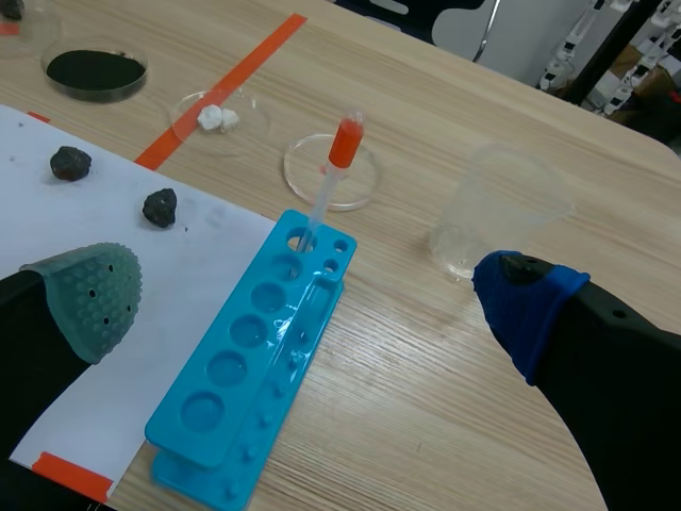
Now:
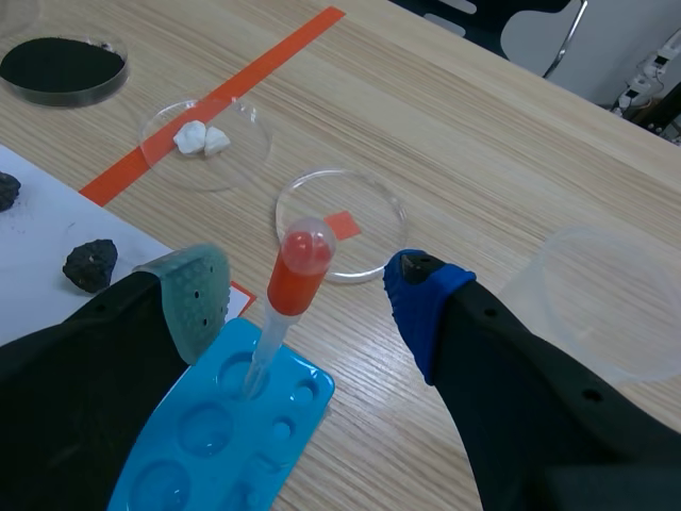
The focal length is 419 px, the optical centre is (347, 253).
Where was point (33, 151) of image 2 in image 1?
[91, 135]
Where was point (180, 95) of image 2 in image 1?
[192, 88]
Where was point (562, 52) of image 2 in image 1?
[484, 42]
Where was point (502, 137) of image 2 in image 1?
[442, 105]
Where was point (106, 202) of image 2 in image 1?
[156, 168]
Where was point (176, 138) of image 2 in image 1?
[199, 119]
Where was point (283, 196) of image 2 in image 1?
[287, 155]
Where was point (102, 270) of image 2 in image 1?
[171, 210]
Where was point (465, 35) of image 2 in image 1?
[402, 31]
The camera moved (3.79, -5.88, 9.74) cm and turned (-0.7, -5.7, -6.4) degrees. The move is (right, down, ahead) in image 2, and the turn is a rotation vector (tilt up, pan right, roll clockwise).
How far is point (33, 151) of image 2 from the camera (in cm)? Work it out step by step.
Match in image 1: (91, 135)
Lens distortion: small
Corrected for the turn = (91, 135) rotated by (0.7, 5.7, 6.4) degrees = (158, 111)
Shift in x = 158 - 33 = 125 px
Pixels from centre = 158 - 347 = -189 px
Depth = (focal length × move right - pixels from centre × move ahead) / shift = (419 × 3.79 - (-189) × 9.74) / 125 = (1588.01 - (-1840.86)) / 125 = 3428.87 / 125 = 27.4 cm
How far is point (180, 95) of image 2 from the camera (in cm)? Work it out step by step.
Match in image 1: (192, 88)
Lens distortion: small
Corrected for the turn = (192, 88) rotated by (0.7, 5.7, 6.4) degrees = (256, 73)
Shift in x = 256 - 180 = 76 px
Pixels from centre = 256 - 347 = -91 px
Depth = (focal length × move right - pixels from centre × move ahead) / shift = (419 × 3.79 - (-91) × 9.74) / 76 = (1588.01 - (-886.34)) / 76 = 2474.35 / 76 = 32.6 cm
